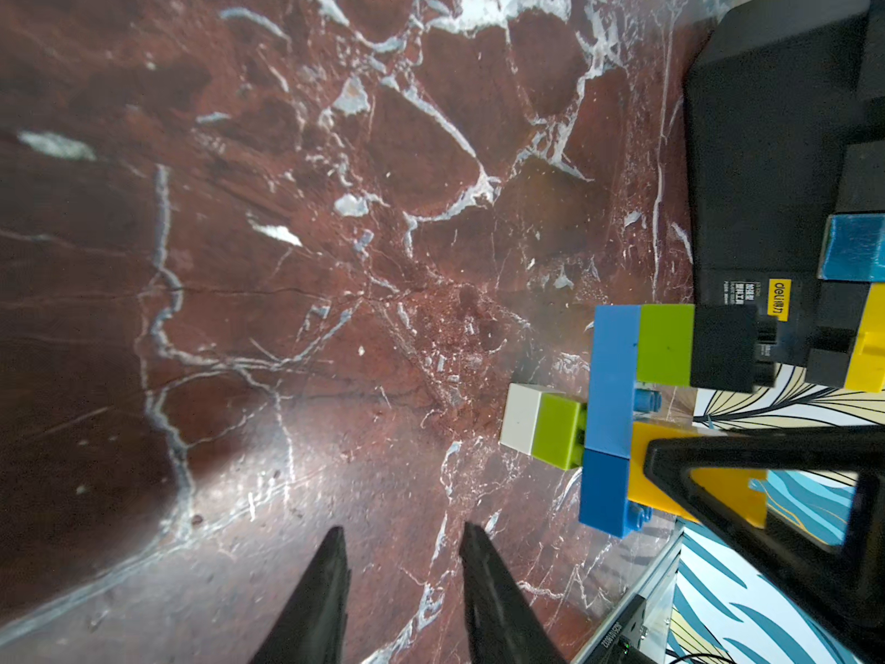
<question>Is the lime-green brick at (665, 342) within a radius of 30 cm around the gripper fingertips? Write 1 for yes and 0 for no.</question>
<answer>1</answer>
